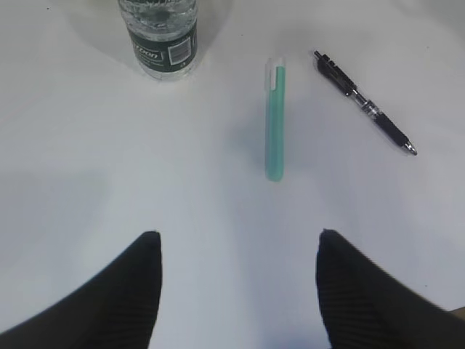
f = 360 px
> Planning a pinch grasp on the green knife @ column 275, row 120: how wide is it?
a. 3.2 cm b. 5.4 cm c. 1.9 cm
c. 1.9 cm
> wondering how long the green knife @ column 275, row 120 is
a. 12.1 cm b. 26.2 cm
a. 12.1 cm
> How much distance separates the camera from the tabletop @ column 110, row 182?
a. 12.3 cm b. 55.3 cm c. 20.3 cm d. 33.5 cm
d. 33.5 cm
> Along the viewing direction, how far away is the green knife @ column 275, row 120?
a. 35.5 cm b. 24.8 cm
a. 35.5 cm
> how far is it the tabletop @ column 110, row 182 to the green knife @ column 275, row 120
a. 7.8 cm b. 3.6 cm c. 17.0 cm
c. 17.0 cm
